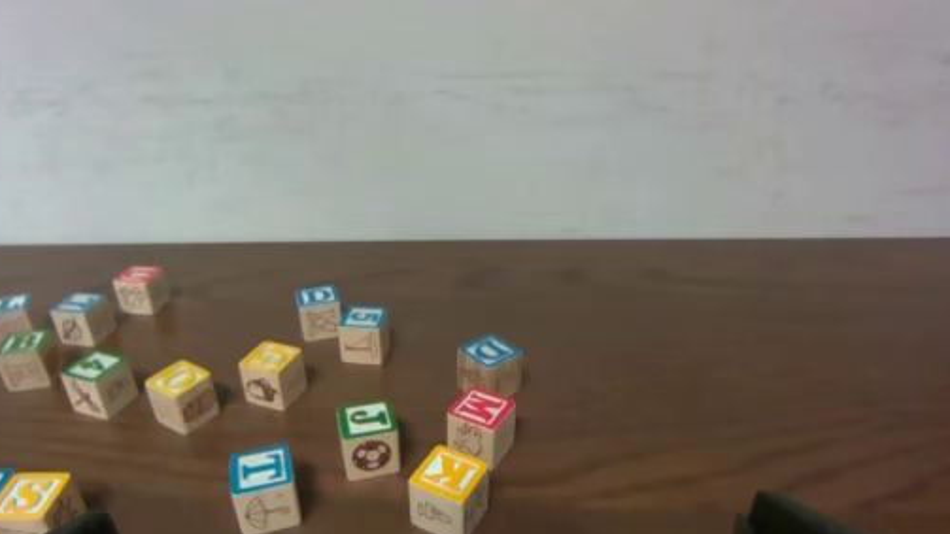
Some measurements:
### Suppose the picture is drawn on a screen starting at its top row. Which shows up first, the blue-lettered cube at <490, 357> or the yellow block at <452, 470>?
the blue-lettered cube

### If the image is covered over from the top downward, is the yellow block at <452, 470> hidden before the blue-lettered cube at <490, 357>?
no

